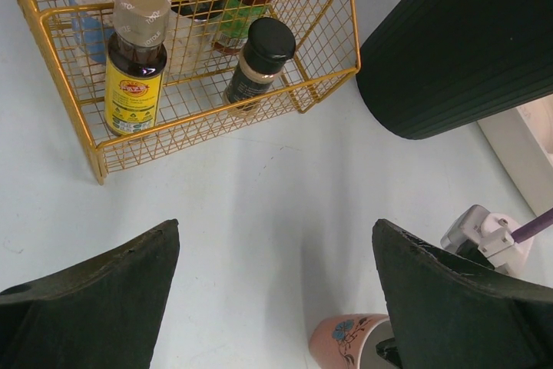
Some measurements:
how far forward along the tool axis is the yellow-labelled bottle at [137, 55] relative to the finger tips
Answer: 11.0cm
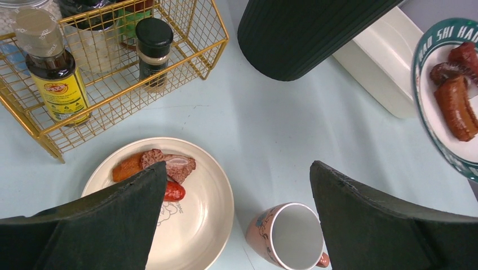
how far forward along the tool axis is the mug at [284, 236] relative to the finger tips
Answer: 3.7cm
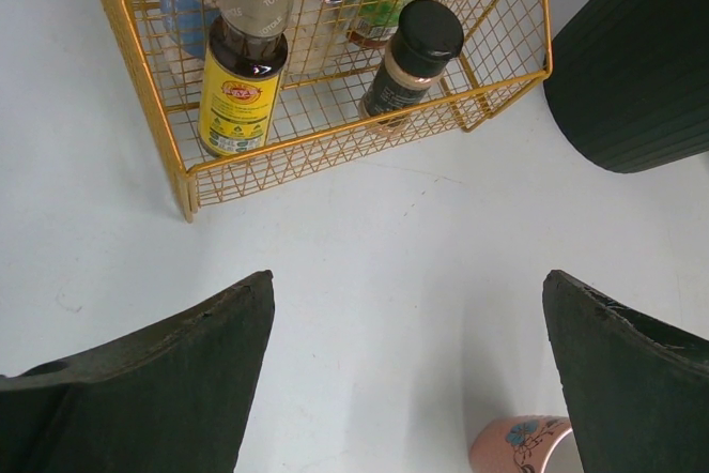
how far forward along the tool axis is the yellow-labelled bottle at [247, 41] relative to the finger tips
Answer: 11.2cm
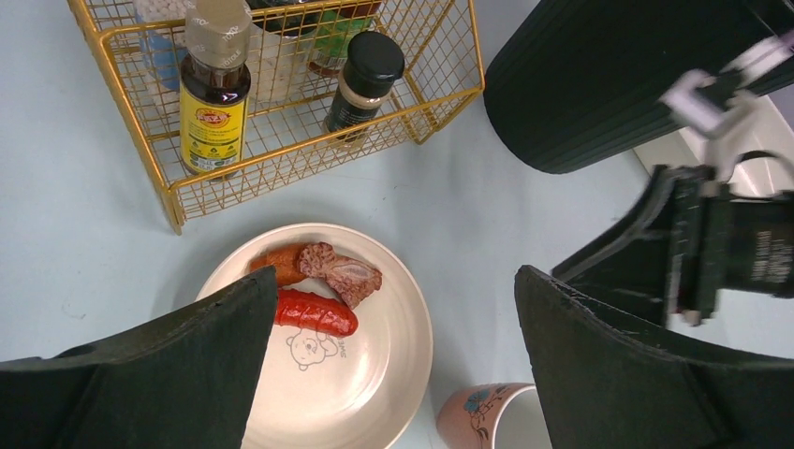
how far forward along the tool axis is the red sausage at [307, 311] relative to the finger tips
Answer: 7.2cm
